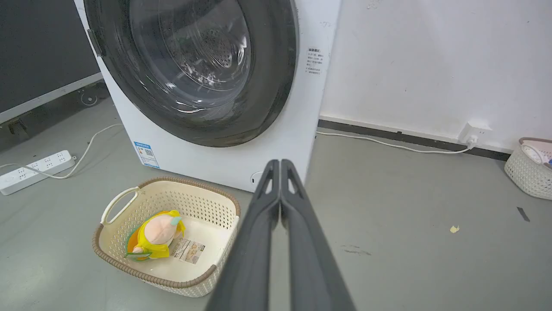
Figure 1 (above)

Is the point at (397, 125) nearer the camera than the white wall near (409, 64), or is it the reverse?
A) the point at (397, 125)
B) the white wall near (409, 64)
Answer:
B)
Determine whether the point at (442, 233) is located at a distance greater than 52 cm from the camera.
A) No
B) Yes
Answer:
B)
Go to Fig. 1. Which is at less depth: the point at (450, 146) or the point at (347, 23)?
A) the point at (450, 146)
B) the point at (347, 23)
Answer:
B)
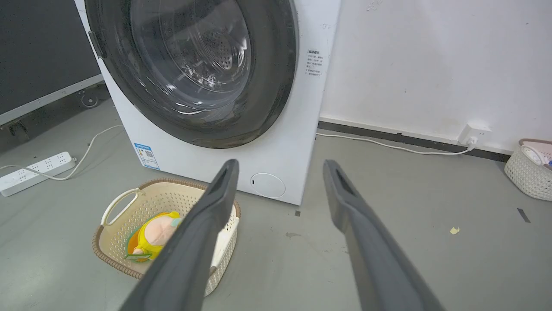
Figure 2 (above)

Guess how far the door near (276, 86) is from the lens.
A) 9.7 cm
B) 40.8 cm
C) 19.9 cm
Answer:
B)
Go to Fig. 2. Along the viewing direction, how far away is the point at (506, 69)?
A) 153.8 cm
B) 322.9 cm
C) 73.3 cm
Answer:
C)
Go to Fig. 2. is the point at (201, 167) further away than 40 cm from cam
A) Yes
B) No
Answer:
A)
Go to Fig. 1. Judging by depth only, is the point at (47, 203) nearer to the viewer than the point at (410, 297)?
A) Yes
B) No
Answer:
B)
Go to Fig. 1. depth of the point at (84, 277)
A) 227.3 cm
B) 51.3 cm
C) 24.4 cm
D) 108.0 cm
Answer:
B)
